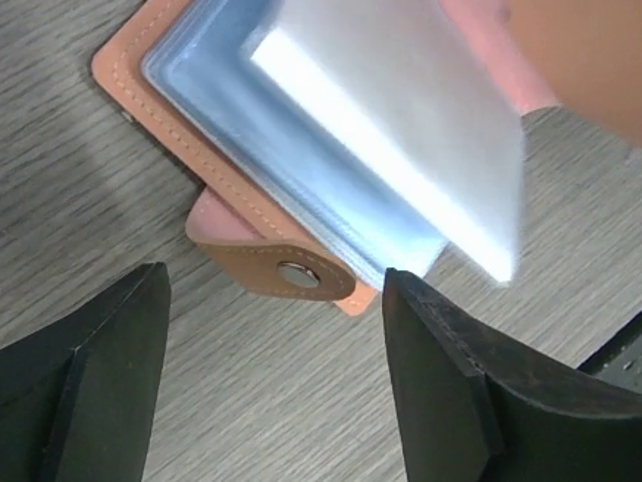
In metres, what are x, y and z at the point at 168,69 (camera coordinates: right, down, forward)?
(-0.034, -0.038, 0.137)

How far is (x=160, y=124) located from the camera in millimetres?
147

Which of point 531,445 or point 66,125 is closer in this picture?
point 531,445

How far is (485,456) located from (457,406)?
12mm

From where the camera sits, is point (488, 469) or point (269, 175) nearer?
point (488, 469)

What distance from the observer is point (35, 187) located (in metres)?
0.143

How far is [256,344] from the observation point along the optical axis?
0.184 metres

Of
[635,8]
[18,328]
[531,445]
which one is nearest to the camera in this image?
[531,445]

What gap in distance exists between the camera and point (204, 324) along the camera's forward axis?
0.174 meters

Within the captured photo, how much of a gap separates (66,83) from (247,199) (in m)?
0.051

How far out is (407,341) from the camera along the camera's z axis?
12.5 cm

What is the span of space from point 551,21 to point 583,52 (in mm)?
11

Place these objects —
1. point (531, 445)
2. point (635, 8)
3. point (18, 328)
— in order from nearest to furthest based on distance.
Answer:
point (531, 445) < point (635, 8) < point (18, 328)

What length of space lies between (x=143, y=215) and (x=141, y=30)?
45 millimetres

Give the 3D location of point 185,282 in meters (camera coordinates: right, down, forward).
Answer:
(-0.036, 0.011, 0.168)

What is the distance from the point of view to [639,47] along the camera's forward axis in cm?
13.8

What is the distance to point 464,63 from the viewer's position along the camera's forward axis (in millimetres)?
177

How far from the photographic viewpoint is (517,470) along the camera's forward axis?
69 millimetres

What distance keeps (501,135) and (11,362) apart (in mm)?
143

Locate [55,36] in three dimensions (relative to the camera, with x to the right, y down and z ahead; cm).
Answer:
(-6.0, -4.6, 13.6)

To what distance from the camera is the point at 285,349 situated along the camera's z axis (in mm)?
189

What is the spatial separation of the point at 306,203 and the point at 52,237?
6.3 centimetres
